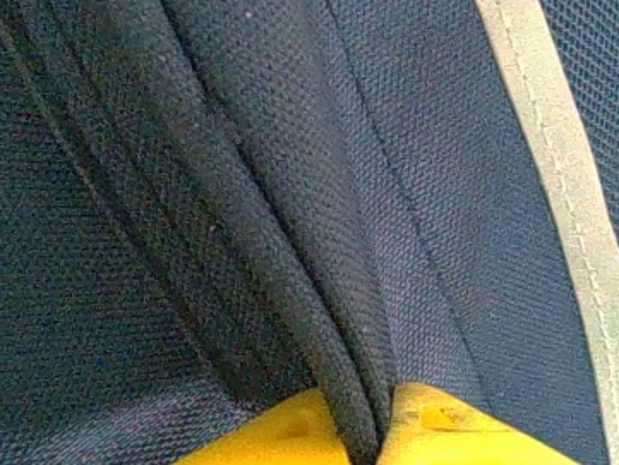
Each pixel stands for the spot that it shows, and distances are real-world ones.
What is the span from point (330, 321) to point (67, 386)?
0.04 m

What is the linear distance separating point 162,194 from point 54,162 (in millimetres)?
15

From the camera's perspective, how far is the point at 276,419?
0.08 meters

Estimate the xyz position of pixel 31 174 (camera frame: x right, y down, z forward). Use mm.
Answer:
(-35, -7, 87)

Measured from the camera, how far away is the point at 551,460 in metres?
0.07

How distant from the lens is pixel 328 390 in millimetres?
81

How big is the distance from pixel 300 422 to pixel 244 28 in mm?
46

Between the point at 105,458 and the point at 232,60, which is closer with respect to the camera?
the point at 232,60

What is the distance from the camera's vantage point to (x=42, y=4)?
0.07 m

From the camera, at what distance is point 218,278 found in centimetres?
8.8

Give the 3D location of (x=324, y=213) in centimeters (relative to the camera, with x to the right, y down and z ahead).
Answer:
(0.2, -0.2, 8.0)

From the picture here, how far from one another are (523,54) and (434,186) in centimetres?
2.7

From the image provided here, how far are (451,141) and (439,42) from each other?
1.7 cm

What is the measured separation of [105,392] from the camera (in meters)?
0.10

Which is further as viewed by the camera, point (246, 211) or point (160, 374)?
point (160, 374)

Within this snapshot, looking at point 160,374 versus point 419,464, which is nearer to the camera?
point 419,464

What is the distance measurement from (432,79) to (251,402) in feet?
0.18

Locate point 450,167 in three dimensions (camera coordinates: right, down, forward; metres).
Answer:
(0.024, -0.011, 0.113)

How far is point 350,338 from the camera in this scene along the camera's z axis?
0.268ft

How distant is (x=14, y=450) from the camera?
3.71 inches

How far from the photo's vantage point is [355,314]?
82 millimetres
